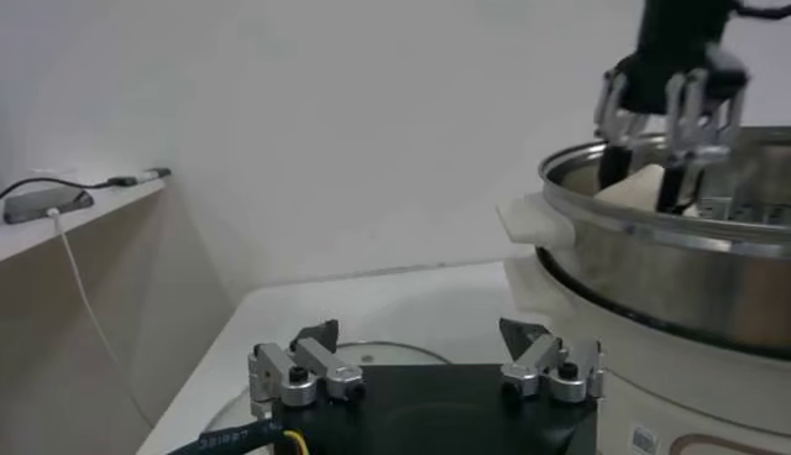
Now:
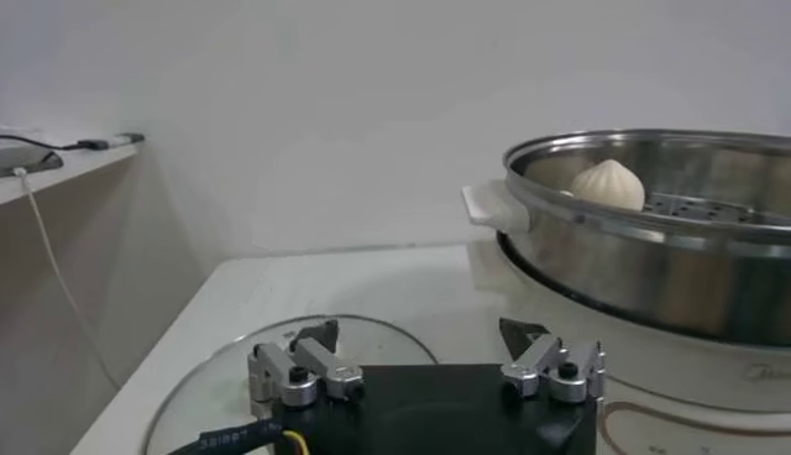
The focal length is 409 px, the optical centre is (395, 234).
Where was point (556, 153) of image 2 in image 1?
[595, 161]
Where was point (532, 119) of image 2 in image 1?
[559, 128]
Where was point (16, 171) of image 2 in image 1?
[49, 212]
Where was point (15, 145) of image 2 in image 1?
[48, 187]
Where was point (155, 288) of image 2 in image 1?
[185, 321]
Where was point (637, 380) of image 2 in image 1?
[715, 409]
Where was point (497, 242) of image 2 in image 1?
[537, 259]
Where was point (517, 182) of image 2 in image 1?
[555, 193]
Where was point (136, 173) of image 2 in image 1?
[164, 207]
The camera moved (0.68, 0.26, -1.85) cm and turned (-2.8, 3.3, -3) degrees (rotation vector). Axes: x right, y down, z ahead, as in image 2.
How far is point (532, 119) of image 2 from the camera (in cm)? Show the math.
Same point in image 1: (559, 128)
Lens distortion: small
With the camera's turn undone = (559, 128) rotated by (2.8, -3.3, 3) degrees = (540, 117)
Shift in x = 540 - 532 = 8 px, too small to triangulate
Depth ~ 63.6 cm
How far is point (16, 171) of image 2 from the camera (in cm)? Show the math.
Same point in image 1: (49, 212)
Lens distortion: small
With the camera's turn undone = (49, 212) rotated by (2.8, -3.3, 3) degrees = (7, 170)
Shift in x = 7 - 16 = -9 px, too small to triangulate
Depth ~ 44.0 cm
